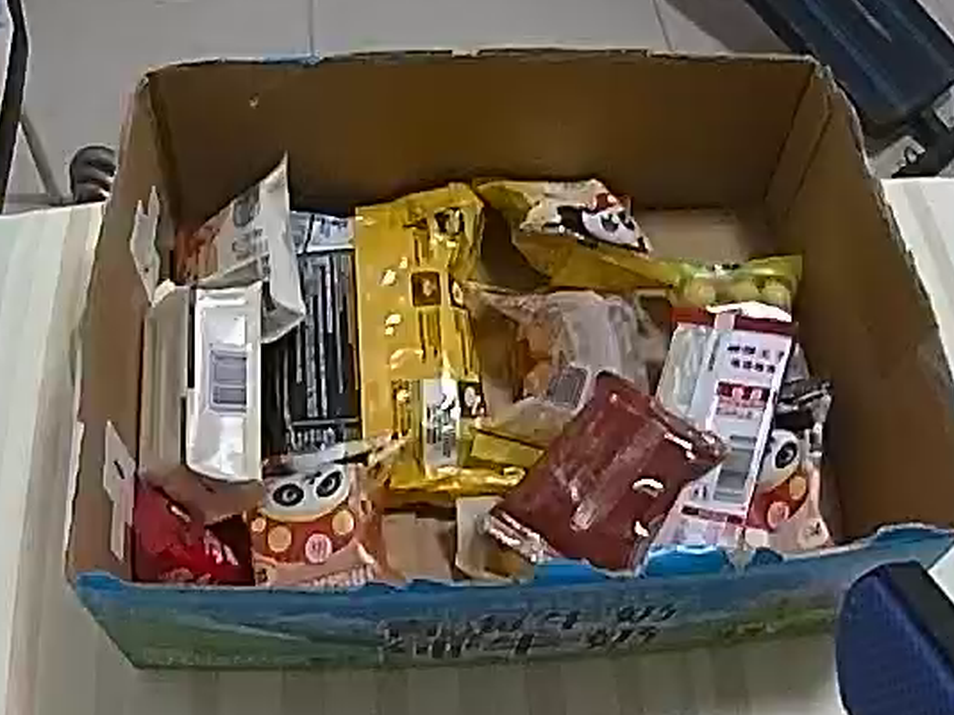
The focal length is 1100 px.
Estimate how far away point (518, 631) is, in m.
0.396
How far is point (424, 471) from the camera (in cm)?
46.8
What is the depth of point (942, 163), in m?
1.567
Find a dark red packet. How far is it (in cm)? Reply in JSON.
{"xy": [601, 490], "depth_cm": 43.5}
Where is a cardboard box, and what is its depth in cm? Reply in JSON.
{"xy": [738, 159], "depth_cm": 55.2}
